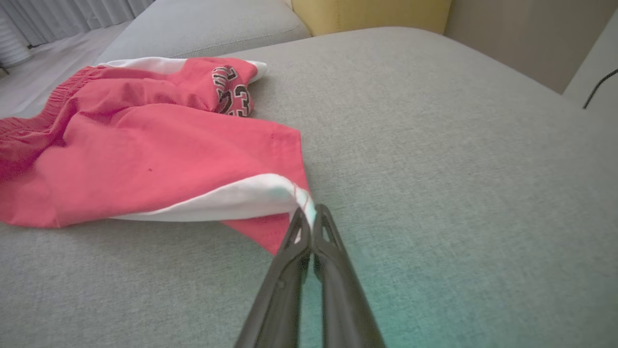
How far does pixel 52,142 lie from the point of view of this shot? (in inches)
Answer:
7.2 in.
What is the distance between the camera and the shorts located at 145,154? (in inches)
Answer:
5.6 in.
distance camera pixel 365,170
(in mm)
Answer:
169 mm.
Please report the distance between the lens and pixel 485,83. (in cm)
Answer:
23.8 cm.
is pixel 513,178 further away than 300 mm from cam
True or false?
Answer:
False.
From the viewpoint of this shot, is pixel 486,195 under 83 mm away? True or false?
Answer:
False.
